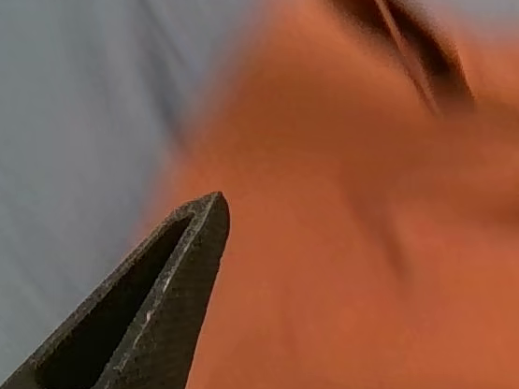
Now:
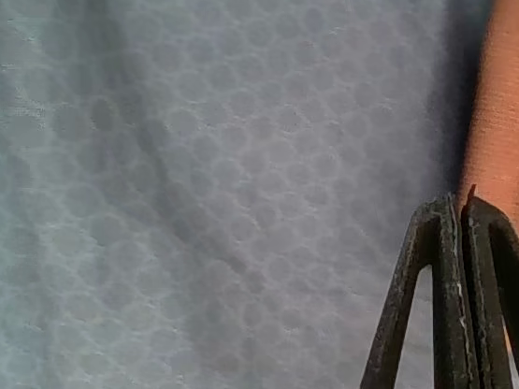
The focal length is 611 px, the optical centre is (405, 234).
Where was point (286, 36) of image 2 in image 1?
out of view
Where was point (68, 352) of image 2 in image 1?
out of view
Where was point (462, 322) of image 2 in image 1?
on the gripper
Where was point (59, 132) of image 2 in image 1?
out of view
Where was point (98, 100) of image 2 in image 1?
out of view
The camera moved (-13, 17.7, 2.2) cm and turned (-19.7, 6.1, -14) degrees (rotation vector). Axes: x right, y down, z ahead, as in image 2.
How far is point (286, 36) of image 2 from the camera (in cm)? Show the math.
Match in image 1: out of view, so can't triangulate
Depth by eye ≈ 16.3 cm
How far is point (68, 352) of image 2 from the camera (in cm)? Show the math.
Match in image 1: out of view, so can't triangulate
Depth by eye ≈ 14.9 cm
